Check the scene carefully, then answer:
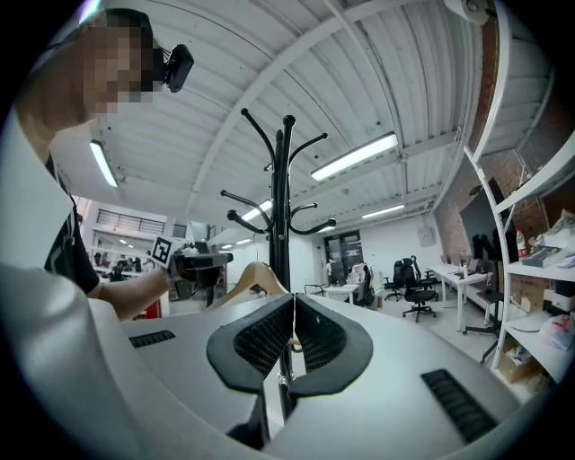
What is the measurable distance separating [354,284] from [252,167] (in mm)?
3054

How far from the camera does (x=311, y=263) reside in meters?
4.760

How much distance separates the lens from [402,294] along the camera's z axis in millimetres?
3069

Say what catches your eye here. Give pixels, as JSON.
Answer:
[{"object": "hanger", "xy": [247, 279]}]

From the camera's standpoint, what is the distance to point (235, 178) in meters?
2.367

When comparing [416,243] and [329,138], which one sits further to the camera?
[416,243]

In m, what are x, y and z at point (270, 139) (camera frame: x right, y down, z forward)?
(-0.282, -1.205, 1.637)

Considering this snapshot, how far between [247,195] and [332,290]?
8.966 ft

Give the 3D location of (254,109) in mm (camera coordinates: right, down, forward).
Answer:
(-411, -1326, 1190)

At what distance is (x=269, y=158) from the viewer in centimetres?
197.2

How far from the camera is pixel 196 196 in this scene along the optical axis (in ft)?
8.286

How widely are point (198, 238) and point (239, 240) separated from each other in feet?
6.225

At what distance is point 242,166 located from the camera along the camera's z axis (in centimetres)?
209.3

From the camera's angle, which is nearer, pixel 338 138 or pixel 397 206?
pixel 338 138

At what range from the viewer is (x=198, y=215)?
3.506 meters

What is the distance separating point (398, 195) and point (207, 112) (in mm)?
4419

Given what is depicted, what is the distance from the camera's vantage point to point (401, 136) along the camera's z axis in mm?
1422

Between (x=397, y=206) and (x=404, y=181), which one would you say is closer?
(x=404, y=181)
